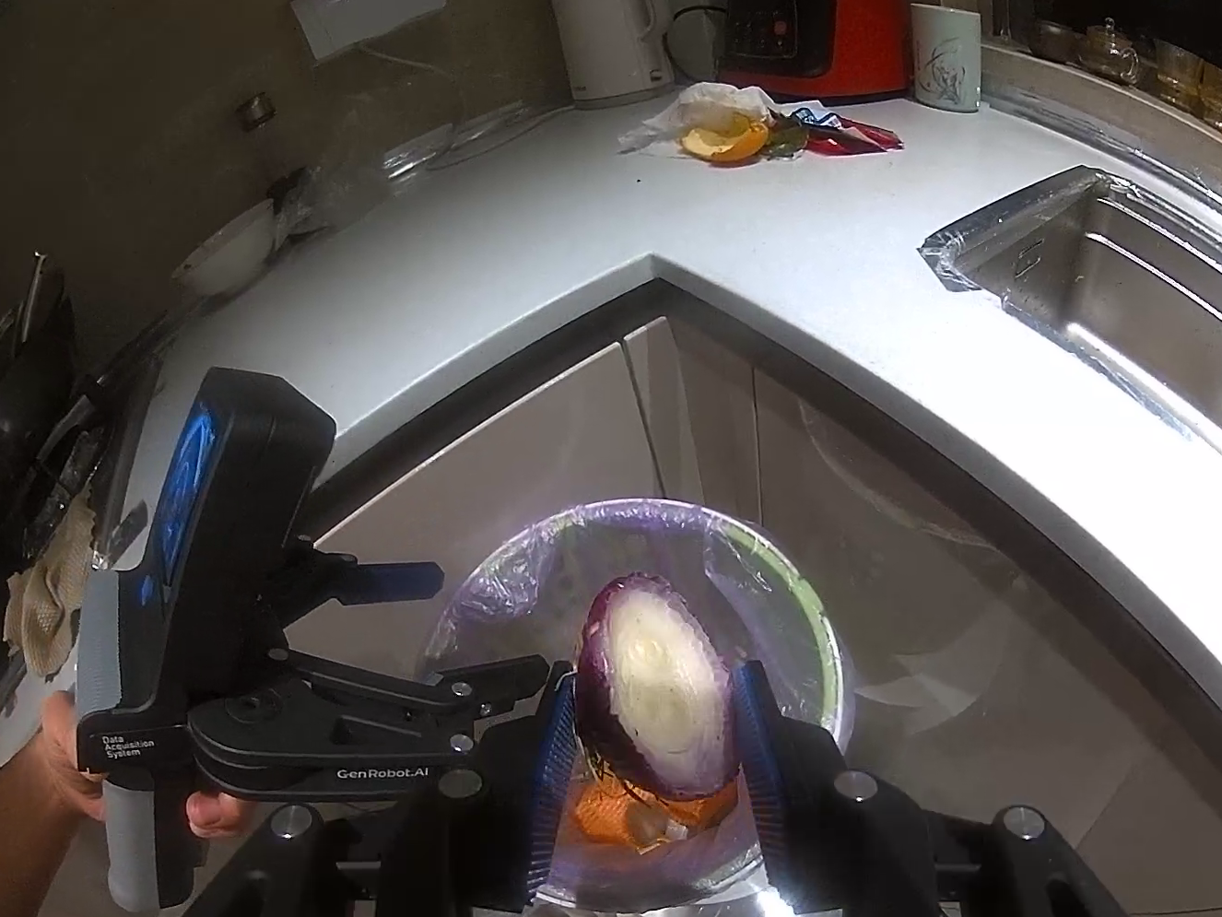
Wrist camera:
The length of the halved purple onion at (649,672) is about 4.9 centimetres.
The breadth of the halved purple onion at (649,672) is about 3.2 centimetres.
Measured from the camera, the white kettle at (603,69) is 56.5 centimetres away.
From the white kettle at (603,69) to the halved purple onion at (649,672) it is 79.4 centimetres.
From the lens, the halved purple onion at (649,672) is about 11.0 centimetres away.
